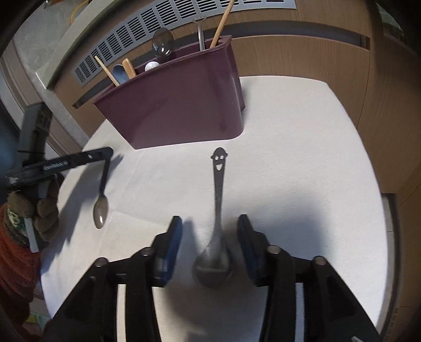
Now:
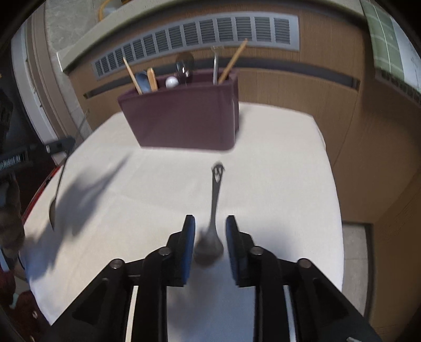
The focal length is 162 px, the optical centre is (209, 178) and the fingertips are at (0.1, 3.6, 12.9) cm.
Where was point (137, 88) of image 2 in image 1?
[114, 82]
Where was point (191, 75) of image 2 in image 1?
[172, 53]
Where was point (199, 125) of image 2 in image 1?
[191, 109]
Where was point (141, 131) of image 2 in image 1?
[129, 130]
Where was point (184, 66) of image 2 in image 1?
[162, 45]
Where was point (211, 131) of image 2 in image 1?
[209, 114]
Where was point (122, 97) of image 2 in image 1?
[100, 96]
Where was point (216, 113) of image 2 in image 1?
[210, 89]
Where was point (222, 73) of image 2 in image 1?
[210, 43]
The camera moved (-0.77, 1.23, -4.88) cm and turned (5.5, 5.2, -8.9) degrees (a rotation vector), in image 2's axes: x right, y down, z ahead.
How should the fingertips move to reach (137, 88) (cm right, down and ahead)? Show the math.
Same point in image 1: (114, 82)
Lens distortion: too large to triangulate
Estimated depth ≈ 23.6 cm
Right of the camera ≈ -12.9 cm
Down from the camera ≈ -16.1 cm
From the fingertips = (right, down, depth) - fingertips = (-12.9, -16.1, 23.6) - (0.1, 3.6, 12.9) = (-13.0, -19.7, 10.7) cm
Is that point where the fingertips would close? no
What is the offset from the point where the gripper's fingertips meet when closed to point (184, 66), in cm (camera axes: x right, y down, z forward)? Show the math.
Same point in image 1: (162, 45)
Lens distortion: large, but it mostly cancels out here
Corrected for the turn = (162, 45) rotated by (-5.5, -5.2, 8.9) degrees = (169, 60)
Parallax in x = 169 - 184 = -15 px
Pixels from centre = 169 - 209 = -40 px
Depth = (focal length × move right - pixels from centre × move ahead) / parallax = (162 × (-0.77) - (-40) × (-4.88)) / (-15) = (-124.74 - 195.2) / (-15) = -319.94 / (-15) = 21.3 cm
Right of the camera ≈ -4.1 cm
Down from the camera ≈ -18.1 cm
From the fingertips = (right, down, depth) - fingertips = (-4.1, -18.1, 21.3) - (0.1, 3.6, 12.9) = (-4.2, -21.7, 8.4) cm
Is that point where the fingertips would close? no
